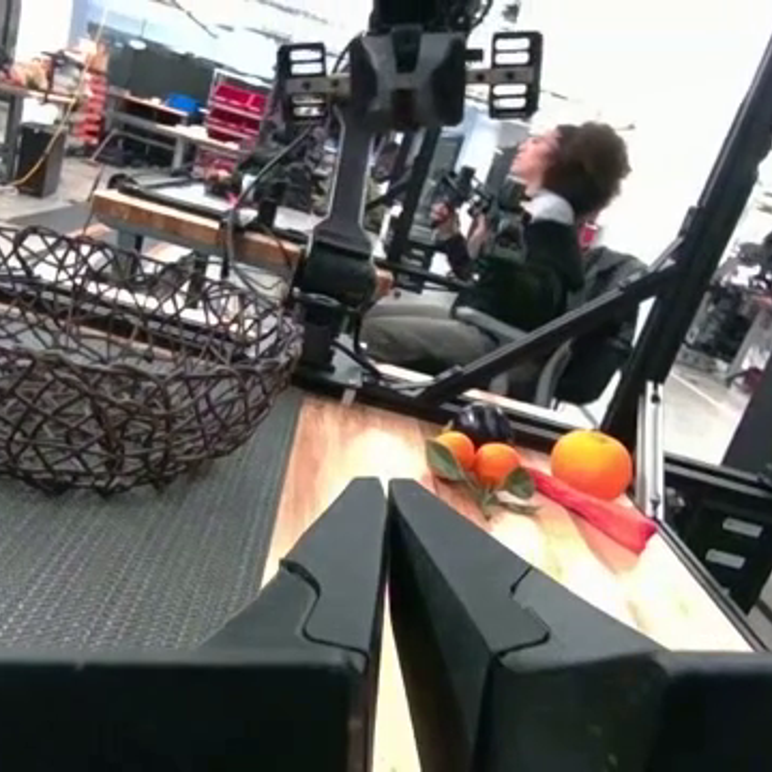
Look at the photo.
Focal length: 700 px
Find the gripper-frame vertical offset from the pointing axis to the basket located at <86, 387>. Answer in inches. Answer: 2.8 in down
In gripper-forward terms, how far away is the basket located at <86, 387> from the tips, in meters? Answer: 0.259 m
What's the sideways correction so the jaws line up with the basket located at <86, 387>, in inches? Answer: 5.7 in left
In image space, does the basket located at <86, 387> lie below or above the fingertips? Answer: above
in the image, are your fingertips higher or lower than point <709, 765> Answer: higher
